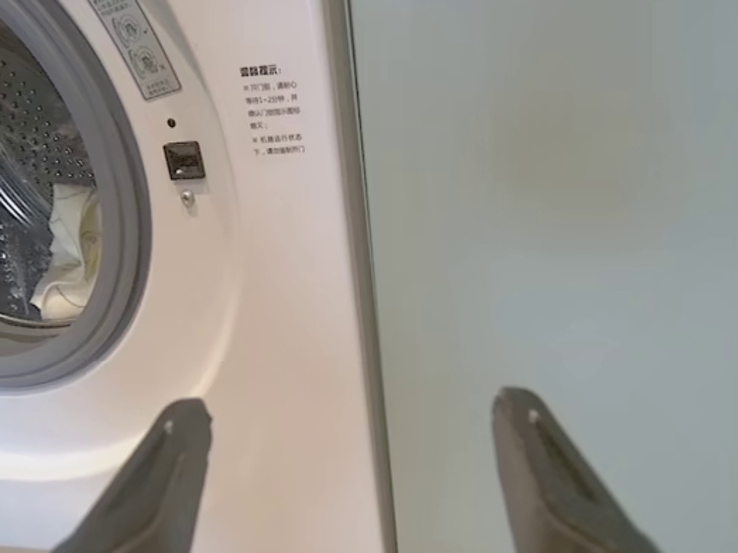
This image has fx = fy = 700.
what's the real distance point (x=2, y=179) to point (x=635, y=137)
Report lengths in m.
Just about 0.572 m.
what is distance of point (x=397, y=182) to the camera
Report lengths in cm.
I'd estimate 38.3 cm.
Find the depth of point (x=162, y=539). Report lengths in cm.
That's 7.7 cm.
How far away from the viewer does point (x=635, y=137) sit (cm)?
Its depth is about 35.4 cm.
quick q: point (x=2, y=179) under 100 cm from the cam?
yes
